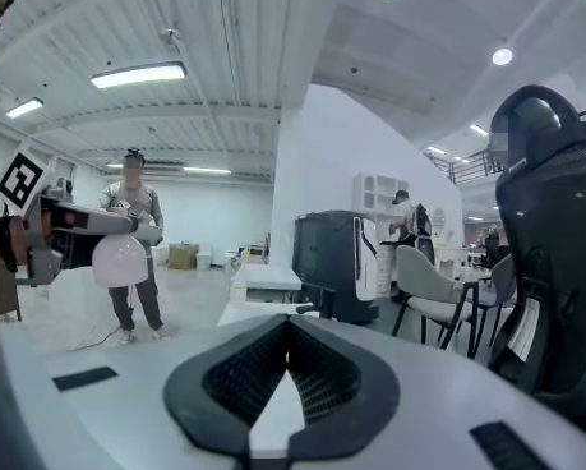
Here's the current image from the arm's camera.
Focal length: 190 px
Input: Tell me if the spot at (313, 308) is nearer to the camera than 1 m.
Output: yes
Input: depth check: the spot at (183, 210) beyond the spot at (327, 213)?
Output: yes
Input: Depth ordering question: the spot at (451, 139) in front of the spot at (291, 148) relative to the camera?
Output: no
Input: closer one? the spot at (441, 341) / the spot at (387, 201)
Output: the spot at (441, 341)
Input: distance the spot at (441, 341) and the spot at (183, 210)
Report lengths in m.
Output: 5.54 m
